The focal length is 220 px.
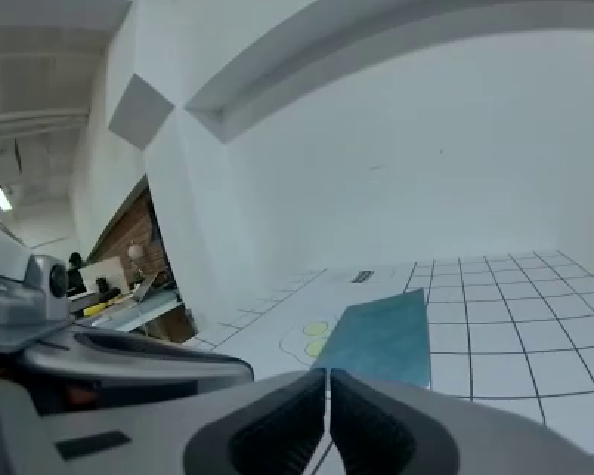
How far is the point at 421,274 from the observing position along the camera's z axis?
479 mm

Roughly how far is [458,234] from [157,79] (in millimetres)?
1134

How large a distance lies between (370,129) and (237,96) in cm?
56.4

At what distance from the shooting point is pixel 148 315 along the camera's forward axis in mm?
984

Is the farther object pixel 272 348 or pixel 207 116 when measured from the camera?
pixel 207 116

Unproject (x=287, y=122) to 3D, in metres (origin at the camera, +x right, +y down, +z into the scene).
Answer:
(-0.038, -0.389, 0.723)

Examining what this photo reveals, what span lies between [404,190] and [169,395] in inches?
24.62

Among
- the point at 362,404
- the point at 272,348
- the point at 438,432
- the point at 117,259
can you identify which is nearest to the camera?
the point at 438,432

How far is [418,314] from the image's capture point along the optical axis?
0.265m

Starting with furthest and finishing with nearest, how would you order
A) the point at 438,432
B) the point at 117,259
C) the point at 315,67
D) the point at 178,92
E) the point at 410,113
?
the point at 117,259
the point at 178,92
the point at 315,67
the point at 410,113
the point at 438,432

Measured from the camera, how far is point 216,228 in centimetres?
83.4

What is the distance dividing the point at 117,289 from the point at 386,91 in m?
1.894

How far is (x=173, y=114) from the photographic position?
0.779 meters

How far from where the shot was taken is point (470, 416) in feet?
0.137

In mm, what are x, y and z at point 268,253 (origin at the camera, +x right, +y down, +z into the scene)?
(-117, 65, 900)

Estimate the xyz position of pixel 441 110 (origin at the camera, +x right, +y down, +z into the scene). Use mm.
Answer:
(350, -331, 460)

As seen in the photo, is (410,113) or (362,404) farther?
(410,113)

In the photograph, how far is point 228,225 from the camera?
34.47 inches

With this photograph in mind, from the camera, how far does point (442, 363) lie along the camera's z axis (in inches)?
7.88

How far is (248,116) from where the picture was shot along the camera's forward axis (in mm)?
809

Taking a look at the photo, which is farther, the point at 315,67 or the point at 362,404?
the point at 315,67

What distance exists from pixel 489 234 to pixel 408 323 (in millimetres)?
411

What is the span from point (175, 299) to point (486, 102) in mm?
1439
